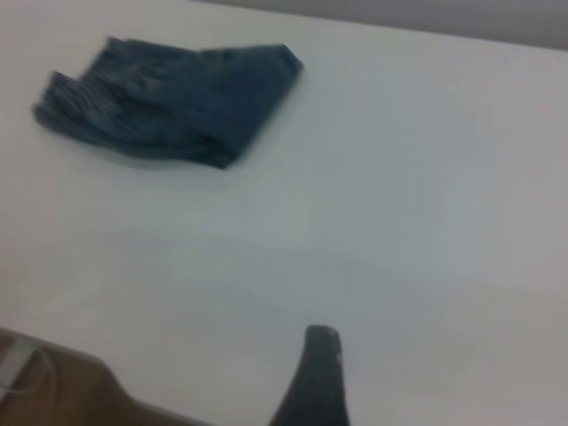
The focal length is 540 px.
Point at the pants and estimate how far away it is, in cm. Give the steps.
Location: (169, 102)
Edges: (40, 98), (276, 108)
Size in the image = √((276 - 40)² + (108 - 98)²) = 236 px
True size ≈ 28.9 cm
Distance = focal length × true size / size in the image = 540 × 28.9 / 236 = 66.1 cm
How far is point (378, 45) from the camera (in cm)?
73.3
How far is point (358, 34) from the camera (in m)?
0.756
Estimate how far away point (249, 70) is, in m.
0.665
